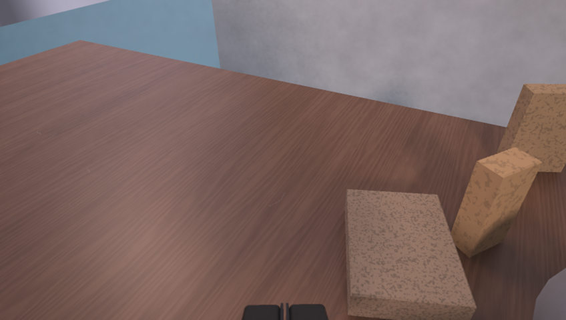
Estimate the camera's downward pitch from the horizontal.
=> 36 deg.
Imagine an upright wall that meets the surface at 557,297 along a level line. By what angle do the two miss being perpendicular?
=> 64 deg.
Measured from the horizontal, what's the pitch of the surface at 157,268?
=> 0 deg.
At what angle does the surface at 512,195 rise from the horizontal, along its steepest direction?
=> 90 deg.
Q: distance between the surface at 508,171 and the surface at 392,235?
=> 6.1 centimeters.
